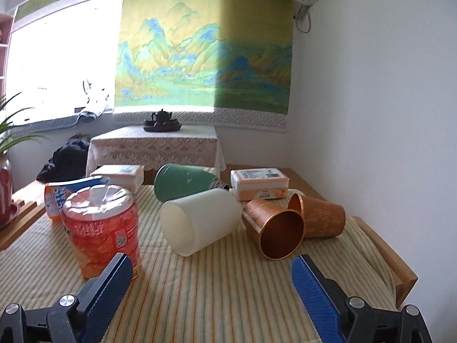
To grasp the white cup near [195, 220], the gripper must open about 7 cm.
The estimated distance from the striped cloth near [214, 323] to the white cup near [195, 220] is 12 cm.
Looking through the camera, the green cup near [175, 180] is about 38 cm away.
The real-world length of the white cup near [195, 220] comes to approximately 11 cm.
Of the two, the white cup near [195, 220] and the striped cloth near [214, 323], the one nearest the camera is the striped cloth.
